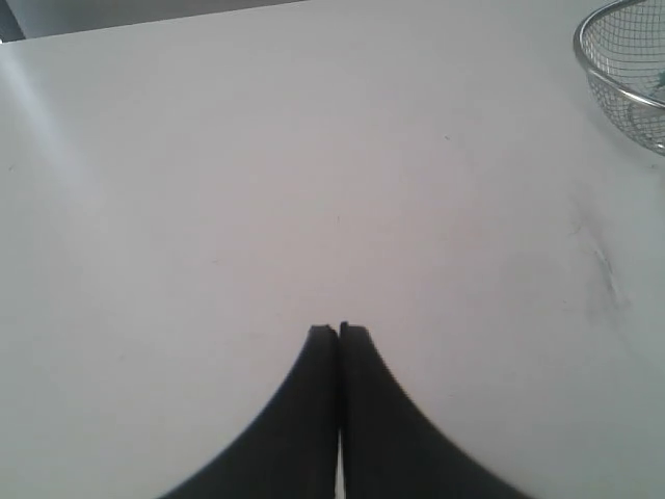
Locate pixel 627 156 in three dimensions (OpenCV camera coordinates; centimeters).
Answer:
(21.1, -5.0, 36.7)

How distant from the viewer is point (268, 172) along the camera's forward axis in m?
0.397

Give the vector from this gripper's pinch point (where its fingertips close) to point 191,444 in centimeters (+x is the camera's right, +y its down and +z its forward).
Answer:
(-6.6, 6.8, 11.8)

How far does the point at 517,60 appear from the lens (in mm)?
492

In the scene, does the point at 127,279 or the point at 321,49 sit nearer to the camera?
the point at 127,279

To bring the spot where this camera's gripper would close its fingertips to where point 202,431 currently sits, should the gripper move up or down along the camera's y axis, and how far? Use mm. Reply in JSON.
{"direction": "down", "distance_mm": 64}

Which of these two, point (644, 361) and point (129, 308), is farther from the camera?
point (129, 308)

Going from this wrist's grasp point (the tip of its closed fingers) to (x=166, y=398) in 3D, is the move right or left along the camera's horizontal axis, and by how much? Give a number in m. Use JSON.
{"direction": "left", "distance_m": 0.083}

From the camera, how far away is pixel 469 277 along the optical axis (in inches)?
11.72

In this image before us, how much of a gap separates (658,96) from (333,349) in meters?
0.414

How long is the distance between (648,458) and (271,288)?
0.655ft

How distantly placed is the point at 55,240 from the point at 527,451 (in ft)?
1.049

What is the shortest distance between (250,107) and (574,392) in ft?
1.172

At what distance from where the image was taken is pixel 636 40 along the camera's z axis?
0.433 metres

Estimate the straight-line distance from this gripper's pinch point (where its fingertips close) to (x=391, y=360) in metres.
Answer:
0.148

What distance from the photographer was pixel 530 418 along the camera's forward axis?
0.231 m

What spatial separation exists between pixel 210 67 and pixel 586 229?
0.411 m

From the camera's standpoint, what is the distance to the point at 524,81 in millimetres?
461

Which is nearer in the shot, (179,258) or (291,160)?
(179,258)

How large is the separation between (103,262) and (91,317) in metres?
0.047

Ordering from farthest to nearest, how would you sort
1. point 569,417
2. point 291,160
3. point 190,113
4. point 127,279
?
point 190,113 → point 291,160 → point 127,279 → point 569,417

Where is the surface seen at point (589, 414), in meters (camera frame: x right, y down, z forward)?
(0.115, 0.084, 0.230)

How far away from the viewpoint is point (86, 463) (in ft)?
0.772

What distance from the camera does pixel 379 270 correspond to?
308 millimetres

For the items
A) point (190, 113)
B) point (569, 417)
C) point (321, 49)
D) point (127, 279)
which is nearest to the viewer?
point (569, 417)

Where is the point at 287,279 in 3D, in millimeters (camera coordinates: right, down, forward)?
(-26, 32, 310)

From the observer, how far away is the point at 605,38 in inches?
16.49
